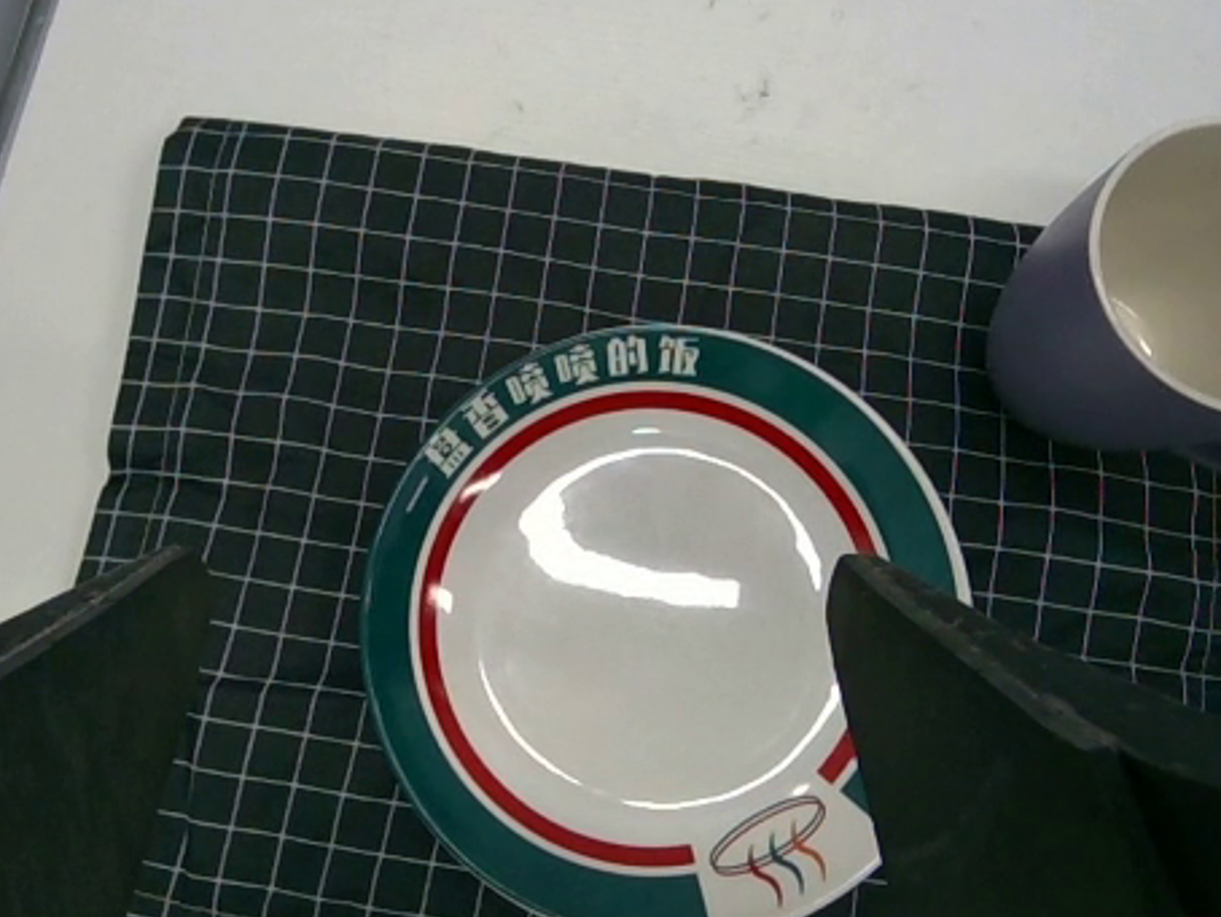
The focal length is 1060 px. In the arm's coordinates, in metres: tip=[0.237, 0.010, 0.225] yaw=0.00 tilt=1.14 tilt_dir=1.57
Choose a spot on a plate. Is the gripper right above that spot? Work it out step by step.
Plate: at (611, 541)
Where the gripper would land: (538, 661)
Gap right in the picture ≈ 0.024 m
Gap up in the picture ≈ 0.040 m
Picture right, in the arm's axes = (cos(yaw), sin(yaw)) = (cos(0.00), sin(0.00)) = (1.000, 0.000)
Picture up, in the arm's axes = (-sin(yaw), cos(yaw)) = (0.000, 1.000)
Move = gap right × picture right + gap up × picture up = 0.024 × (1.000, 0.000) + 0.040 × (0.000, 1.000) = (0.024, 0.040) m
New position = tip + move = (0.237, 0.010) + (0.024, 0.040) = (0.261, 0.050) m
Length of the move = √(0.024² + 0.040²) = 0.047 m
Lined up (within 0.02 m)? 0.047 ≥ 0.02, so no
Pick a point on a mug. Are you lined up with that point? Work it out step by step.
Mug: at (1216, 294)
Where the gripper would land: (538, 661)
Gap right in the picture ≈ 0.207 m
Gap up in the picture ≈ 0.106 m
Picture right, in the arm's axes = (cos(yaw), sin(yaw)) = (cos(0.00), sin(0.00)) = (1.000, 0.000)
Picture up, in the arm's axes = (-sin(yaw), cos(yaw)) = (0.000, 1.000)
Move = gap right × picture right + gap up × picture up = 0.207 × (1.000, 0.000) + 0.106 × (0.000, 1.000) = (0.207, 0.106) m
New position = tip + move = (0.237, 0.010) + (0.207, 0.106) = (0.444, 0.116) m
Length of the move = √(0.207² + 0.106²) = 0.233 m
Lined up (within 0.02 m)? 0.233 ≥ 0.02, so no
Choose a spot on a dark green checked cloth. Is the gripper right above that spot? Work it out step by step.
Dark green checked cloth: at (337, 281)
Where the gripper would land: (538, 661)
Gap right in the picture ≈ -0.074 m
Gap up in the picture ≈ 0.134 m
Picture right, in the arm's axes = (cos(yaw), sin(yaw)) = (cos(0.00), sin(0.00)) = (1.000, 0.000)
Picture up, in the arm's axes = (-sin(yaw), cos(yaw)) = (0.000, 1.000)
Move = gap right × picture right + gap up × picture up = -0.074 × (1.000, 0.000) + 0.134 × (0.000, 1.000) = (-0.074, 0.134) m
New position = tip + move = (0.237, 0.010) + (-0.074, 0.134) = (0.163, 0.144) m
Length of the move = √((-0.074)² + 0.134²) = 0.153 m
Lined up (within 0.02 m)? 0.153 ≥ 0.02, so no
